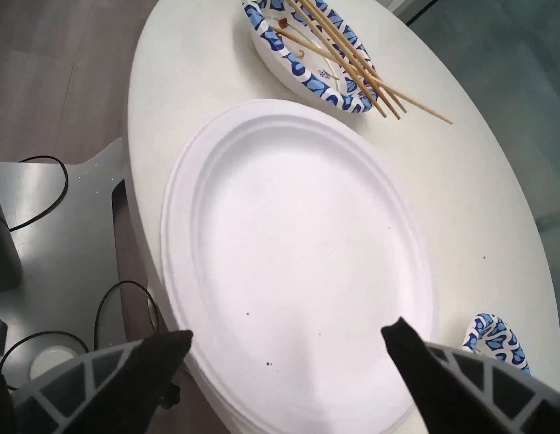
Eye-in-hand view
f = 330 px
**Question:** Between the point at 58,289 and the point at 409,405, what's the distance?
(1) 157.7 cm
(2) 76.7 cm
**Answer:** 2

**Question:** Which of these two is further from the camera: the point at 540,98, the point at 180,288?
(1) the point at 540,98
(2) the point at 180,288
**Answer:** 1

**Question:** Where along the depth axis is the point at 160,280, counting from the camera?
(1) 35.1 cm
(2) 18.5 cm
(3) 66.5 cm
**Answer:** 2

